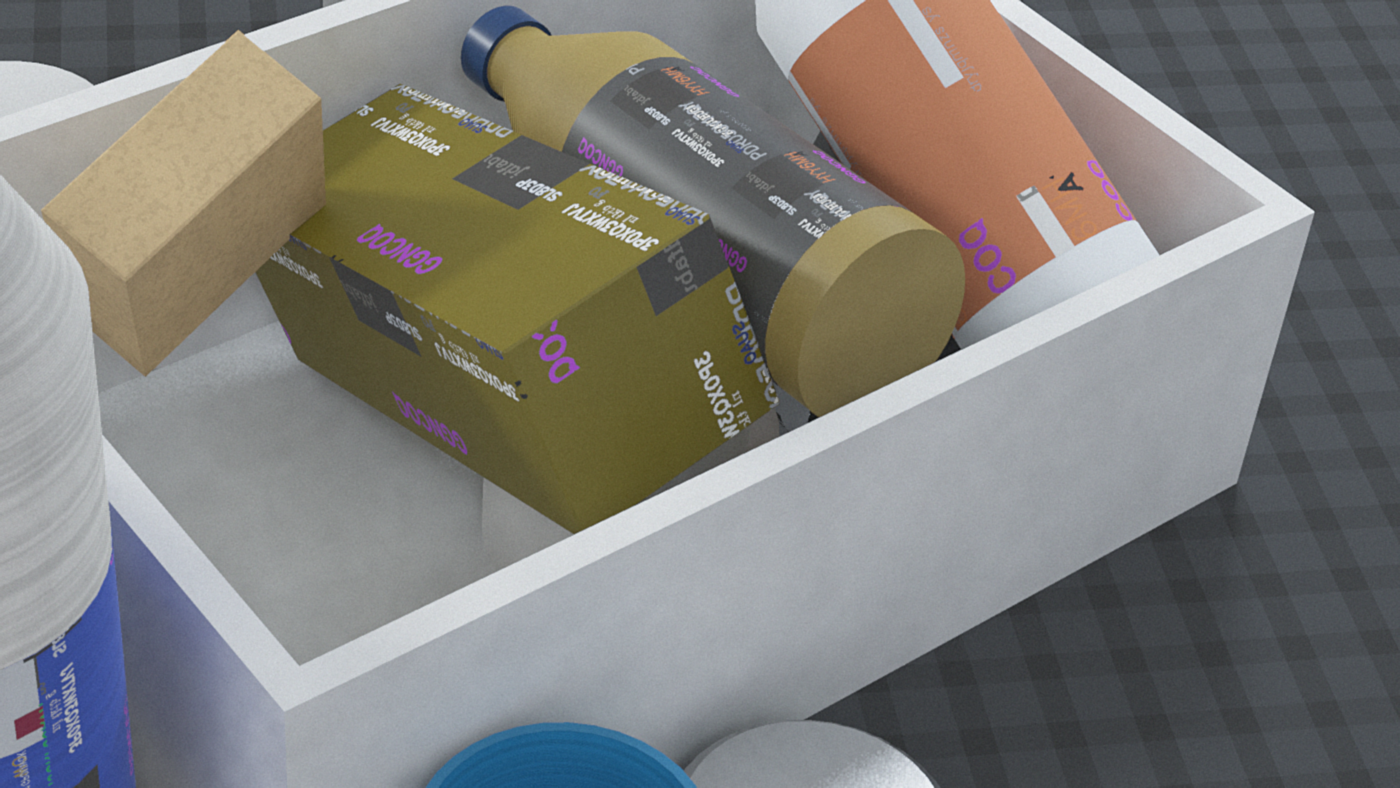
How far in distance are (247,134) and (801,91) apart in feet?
0.627

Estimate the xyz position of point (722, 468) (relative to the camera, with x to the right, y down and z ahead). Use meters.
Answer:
(0.006, 0.021, 0.759)

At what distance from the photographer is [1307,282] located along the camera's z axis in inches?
40.77

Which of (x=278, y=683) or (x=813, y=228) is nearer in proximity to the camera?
(x=278, y=683)

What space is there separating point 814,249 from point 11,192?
0.263 meters

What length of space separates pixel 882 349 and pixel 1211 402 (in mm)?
145

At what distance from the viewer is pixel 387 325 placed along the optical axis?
0.829 metres

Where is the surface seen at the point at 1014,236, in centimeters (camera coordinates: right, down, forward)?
(9.8, -4.9, 84.9)

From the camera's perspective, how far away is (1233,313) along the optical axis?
0.874 m

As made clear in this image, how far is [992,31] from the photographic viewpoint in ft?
2.856

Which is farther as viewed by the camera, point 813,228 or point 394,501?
point 394,501

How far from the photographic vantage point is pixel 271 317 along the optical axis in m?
0.966

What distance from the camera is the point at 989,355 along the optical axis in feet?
2.636

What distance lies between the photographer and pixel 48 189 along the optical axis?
86.7cm

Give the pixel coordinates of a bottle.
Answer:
(762, 189)

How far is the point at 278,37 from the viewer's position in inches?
35.29

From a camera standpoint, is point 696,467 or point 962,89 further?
point 696,467

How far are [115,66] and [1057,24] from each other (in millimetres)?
392
